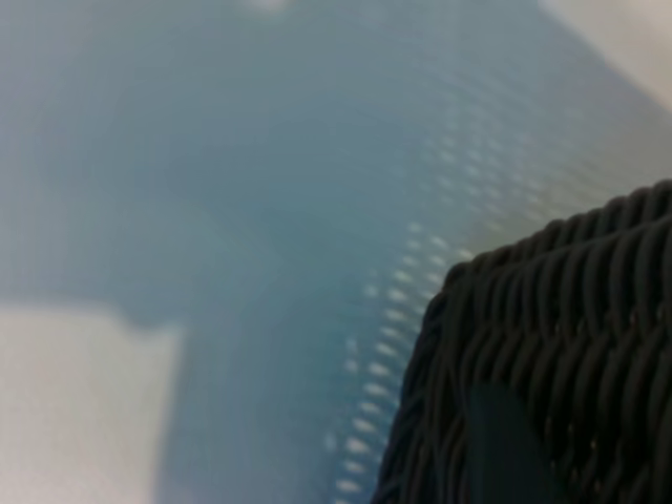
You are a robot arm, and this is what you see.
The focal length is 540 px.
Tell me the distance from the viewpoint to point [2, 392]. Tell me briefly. Roughly 3.4 in.
